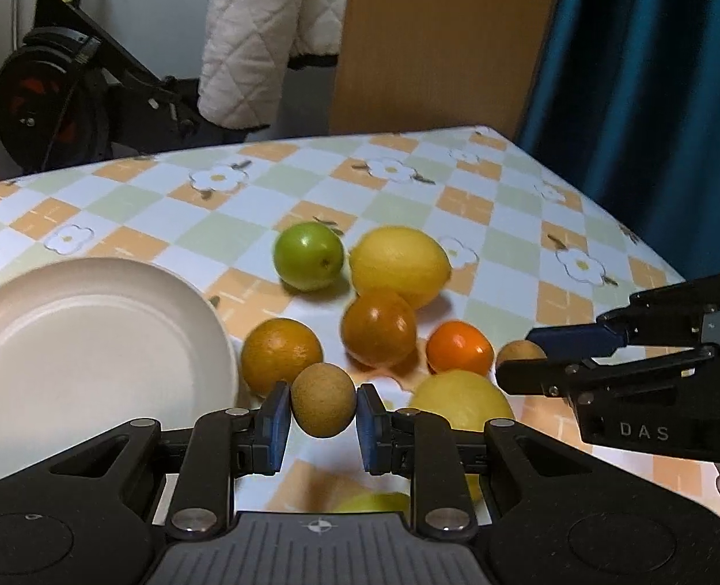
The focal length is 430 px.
Q1. Depth estimate for the spot at pixel [322, 199], please. In mm, please.
A1. 404

Q2. Taking depth into account, what's the distance between the spot at pixel [233, 201] and the spot at pixel [322, 199] (mm)?
A2. 84

Q3. For this image, determine the depth of the spot at pixel [601, 156]. In mm, please.
A3. 566

Q4. Is it the spot at pixel [573, 382] or the spot at pixel [659, 375] that's farther from the camera?
A4. spot at pixel [573, 382]

Q5. 160 mm: is the spot at pixel [233, 201] farther than that from the camera? Reply YES or NO.
A5. YES.

Q6. please estimate depth for the spot at pixel [383, 77]
In mm, please.
A6. 630

